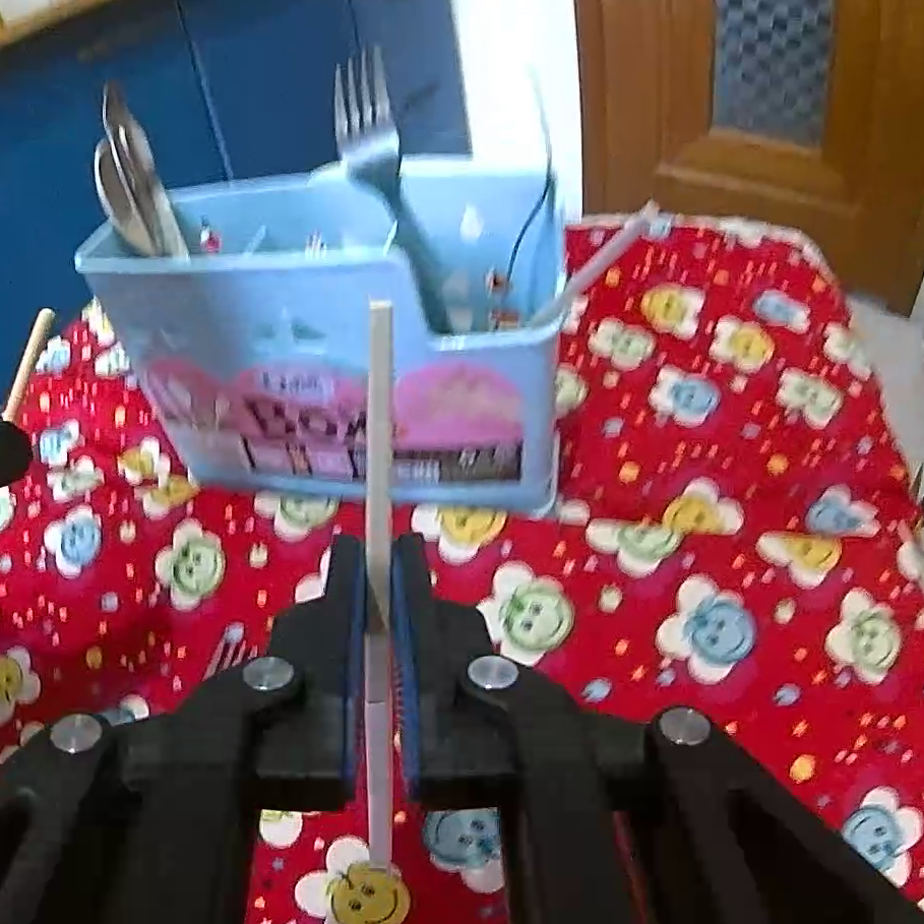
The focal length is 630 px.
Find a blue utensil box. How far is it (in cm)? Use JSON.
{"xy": [248, 343], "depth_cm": 22.5}
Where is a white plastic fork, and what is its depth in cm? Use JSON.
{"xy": [367, 131], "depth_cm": 23.0}
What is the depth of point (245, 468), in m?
0.29
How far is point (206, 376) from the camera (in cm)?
24.8
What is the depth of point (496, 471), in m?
0.25
